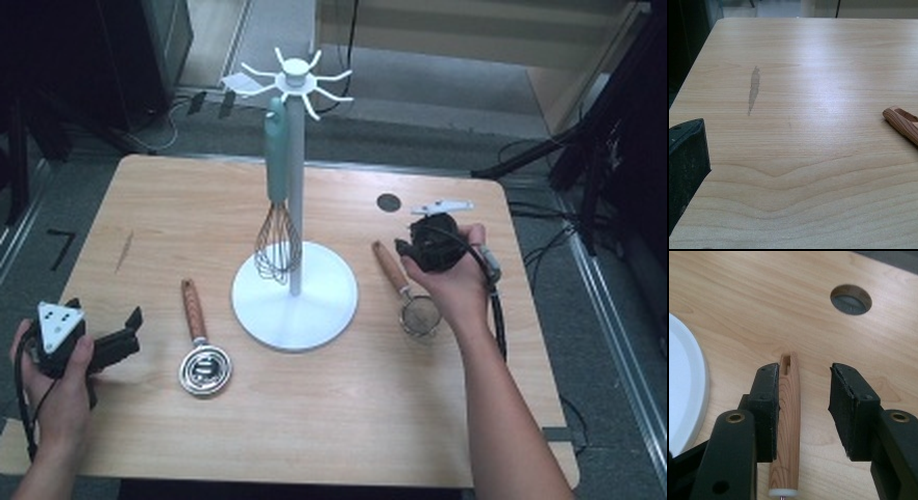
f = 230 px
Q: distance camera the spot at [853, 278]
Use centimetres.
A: 28.2 cm.
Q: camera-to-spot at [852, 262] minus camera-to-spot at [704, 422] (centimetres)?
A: 10.5 cm.
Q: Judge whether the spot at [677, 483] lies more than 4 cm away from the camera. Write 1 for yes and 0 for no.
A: 1
